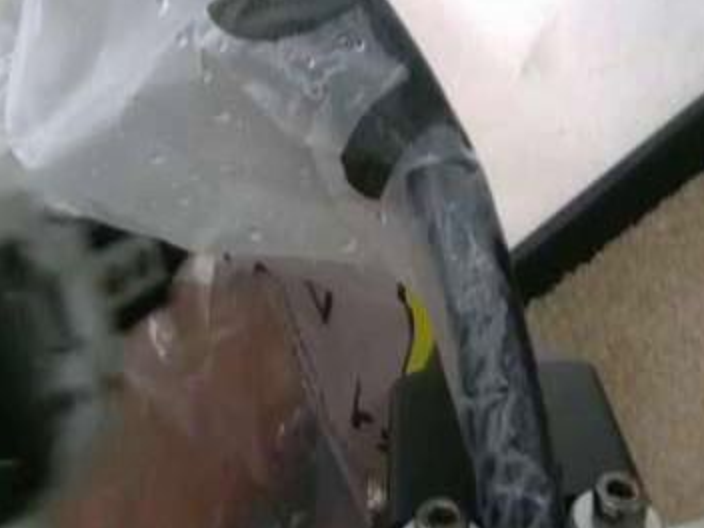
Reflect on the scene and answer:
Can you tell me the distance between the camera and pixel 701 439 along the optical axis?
0.417 meters

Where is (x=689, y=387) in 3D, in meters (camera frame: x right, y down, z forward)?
(0.240, 0.065, 0.439)

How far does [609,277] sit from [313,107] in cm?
45.8

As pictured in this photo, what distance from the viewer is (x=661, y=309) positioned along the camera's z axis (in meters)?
0.478

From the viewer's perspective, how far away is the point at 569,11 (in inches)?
16.91

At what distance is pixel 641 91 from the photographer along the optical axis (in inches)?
18.70

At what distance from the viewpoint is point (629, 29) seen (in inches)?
17.61

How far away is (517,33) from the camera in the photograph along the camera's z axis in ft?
1.400

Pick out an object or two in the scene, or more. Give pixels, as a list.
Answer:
- garbage bag (193,81)

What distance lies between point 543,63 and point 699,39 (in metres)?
0.129

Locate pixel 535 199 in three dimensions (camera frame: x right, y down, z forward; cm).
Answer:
(14.1, -3.7, 49.4)

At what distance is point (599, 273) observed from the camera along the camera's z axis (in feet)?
1.705

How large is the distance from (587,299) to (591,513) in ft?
1.485

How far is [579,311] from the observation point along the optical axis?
51.3 cm

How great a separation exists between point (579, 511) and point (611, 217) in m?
0.464
